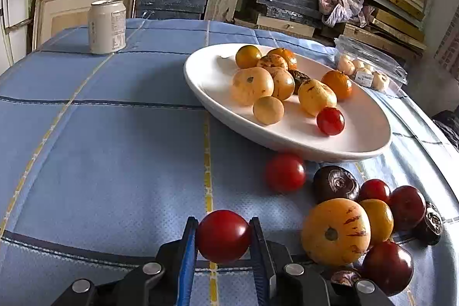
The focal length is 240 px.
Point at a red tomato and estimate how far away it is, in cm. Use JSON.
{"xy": [222, 235], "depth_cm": 10.5}
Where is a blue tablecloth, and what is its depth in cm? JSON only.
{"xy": [88, 152], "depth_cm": 17.7}
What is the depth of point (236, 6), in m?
1.183
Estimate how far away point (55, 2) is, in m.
0.813
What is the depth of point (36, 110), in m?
0.199
